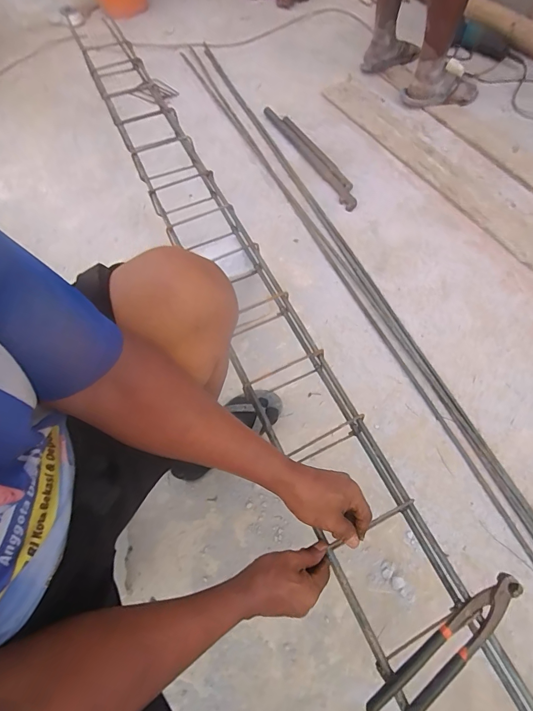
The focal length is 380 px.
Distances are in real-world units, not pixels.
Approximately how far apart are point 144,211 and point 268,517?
3.175 ft

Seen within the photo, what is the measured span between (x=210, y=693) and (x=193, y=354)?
0.572 meters

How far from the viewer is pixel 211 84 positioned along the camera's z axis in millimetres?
1669

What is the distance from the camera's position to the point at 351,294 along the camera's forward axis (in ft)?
3.199

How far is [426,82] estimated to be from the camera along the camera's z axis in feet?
4.402

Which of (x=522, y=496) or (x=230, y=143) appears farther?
(x=230, y=143)

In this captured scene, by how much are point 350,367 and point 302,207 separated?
57.9cm

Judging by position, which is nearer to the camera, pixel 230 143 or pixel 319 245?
pixel 319 245

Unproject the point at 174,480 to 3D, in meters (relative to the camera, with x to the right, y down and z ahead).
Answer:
(-0.182, 0.254, 0.754)

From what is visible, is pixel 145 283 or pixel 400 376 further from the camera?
pixel 400 376

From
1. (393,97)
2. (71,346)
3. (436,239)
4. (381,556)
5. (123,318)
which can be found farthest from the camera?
(393,97)

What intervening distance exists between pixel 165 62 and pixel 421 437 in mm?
2065

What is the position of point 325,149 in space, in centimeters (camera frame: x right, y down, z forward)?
(21.9, -72.9, 138.3)

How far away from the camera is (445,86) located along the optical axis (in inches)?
51.77

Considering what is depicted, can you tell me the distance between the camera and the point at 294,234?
43.63 inches

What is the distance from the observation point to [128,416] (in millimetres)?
338

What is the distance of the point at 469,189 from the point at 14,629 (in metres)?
1.360

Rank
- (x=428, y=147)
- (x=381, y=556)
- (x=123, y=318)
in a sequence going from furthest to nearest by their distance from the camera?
(x=428, y=147)
(x=381, y=556)
(x=123, y=318)

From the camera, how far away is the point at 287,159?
1326 mm

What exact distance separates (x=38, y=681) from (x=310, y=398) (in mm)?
620

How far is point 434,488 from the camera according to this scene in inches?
27.89

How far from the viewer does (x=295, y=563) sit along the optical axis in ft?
1.411

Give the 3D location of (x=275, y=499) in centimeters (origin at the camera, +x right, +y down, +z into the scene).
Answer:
(2.0, 27.9, 70.3)
